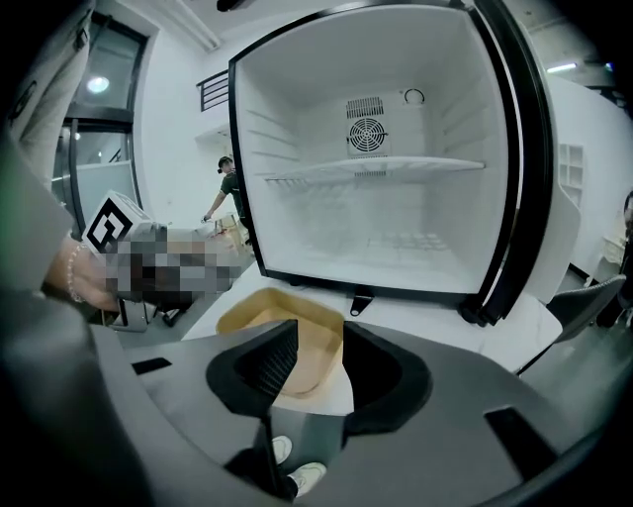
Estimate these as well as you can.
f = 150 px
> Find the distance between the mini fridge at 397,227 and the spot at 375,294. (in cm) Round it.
22
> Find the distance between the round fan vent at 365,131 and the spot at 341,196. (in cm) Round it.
17
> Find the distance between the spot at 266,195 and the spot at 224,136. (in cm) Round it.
376
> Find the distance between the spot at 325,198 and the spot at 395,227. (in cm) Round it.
20
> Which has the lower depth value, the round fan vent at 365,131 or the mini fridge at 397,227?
round fan vent
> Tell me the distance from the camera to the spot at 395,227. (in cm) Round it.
36
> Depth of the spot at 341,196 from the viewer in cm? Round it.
38
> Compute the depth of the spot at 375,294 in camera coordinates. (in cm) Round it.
22
